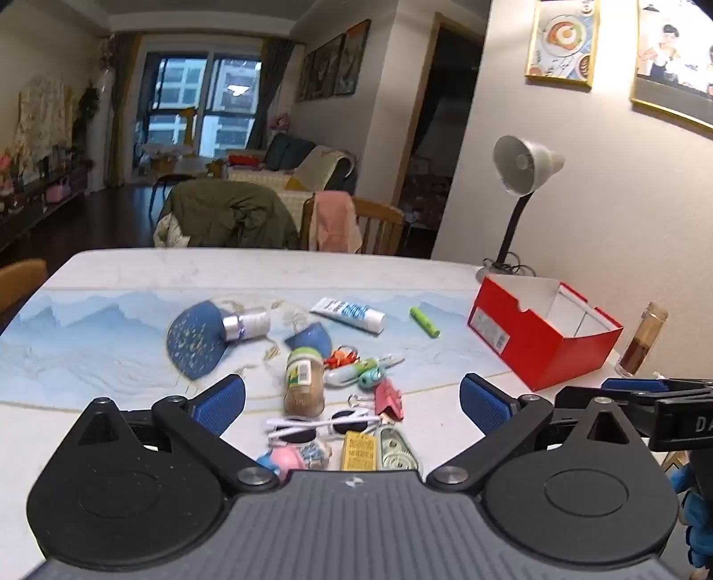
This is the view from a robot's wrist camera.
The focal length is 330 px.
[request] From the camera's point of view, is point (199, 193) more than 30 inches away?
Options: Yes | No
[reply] Yes
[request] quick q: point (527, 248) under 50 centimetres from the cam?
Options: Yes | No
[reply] No
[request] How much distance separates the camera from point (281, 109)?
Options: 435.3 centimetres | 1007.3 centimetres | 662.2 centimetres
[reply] 435.3 centimetres
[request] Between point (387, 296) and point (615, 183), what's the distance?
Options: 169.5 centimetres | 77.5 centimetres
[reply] 77.5 centimetres
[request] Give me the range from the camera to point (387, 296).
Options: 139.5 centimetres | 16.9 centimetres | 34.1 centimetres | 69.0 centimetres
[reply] 69.0 centimetres
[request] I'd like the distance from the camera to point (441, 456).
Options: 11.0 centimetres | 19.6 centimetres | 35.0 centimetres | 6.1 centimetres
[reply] 35.0 centimetres
